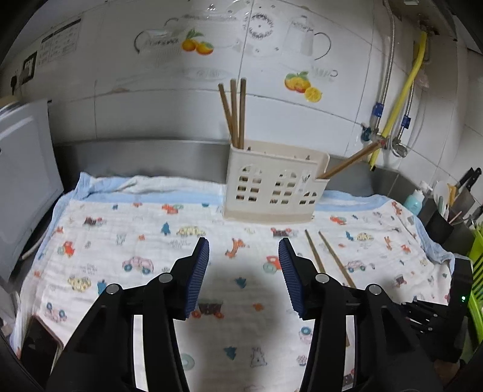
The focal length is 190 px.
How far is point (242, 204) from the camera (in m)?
0.337
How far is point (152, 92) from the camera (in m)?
0.310
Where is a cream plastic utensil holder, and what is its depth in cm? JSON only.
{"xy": [272, 183], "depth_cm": 31.2}
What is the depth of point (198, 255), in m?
0.100
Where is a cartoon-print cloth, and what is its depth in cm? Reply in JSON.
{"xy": [244, 338], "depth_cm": 17.6}
